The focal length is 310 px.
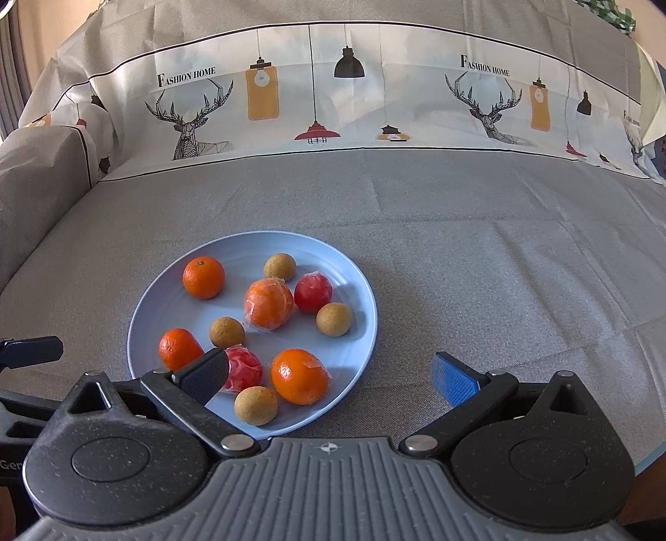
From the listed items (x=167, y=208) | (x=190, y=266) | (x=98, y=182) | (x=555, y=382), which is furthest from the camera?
(x=98, y=182)

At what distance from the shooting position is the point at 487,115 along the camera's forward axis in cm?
54.1

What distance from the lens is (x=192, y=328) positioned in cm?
24.7

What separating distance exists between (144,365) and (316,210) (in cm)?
25.2

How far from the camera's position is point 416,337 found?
9.38 inches

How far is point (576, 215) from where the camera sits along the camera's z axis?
0.35m

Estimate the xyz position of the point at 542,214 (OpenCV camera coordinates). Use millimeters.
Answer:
(294, -91, 353)

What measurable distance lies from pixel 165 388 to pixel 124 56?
0.71 meters

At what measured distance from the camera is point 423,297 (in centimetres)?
26.8

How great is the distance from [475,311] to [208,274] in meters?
0.23

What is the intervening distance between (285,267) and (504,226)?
26.5cm

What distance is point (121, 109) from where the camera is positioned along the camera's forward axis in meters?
0.48

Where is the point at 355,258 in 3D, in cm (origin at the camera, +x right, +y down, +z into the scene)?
(2.5, -2.1, 30.5)

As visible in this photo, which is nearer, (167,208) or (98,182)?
(167,208)

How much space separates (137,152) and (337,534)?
2.355 ft

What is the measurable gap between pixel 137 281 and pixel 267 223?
16.3 cm

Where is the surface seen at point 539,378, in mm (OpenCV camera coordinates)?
(167, 78, 199)

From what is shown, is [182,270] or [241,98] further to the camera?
[241,98]

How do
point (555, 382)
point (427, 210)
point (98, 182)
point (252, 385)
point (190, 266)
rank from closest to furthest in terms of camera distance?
point (555, 382) → point (252, 385) → point (190, 266) → point (427, 210) → point (98, 182)

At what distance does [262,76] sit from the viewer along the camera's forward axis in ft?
1.63

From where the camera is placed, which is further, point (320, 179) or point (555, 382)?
point (320, 179)

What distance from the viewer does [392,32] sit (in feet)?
1.50

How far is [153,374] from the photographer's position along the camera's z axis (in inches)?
3.35
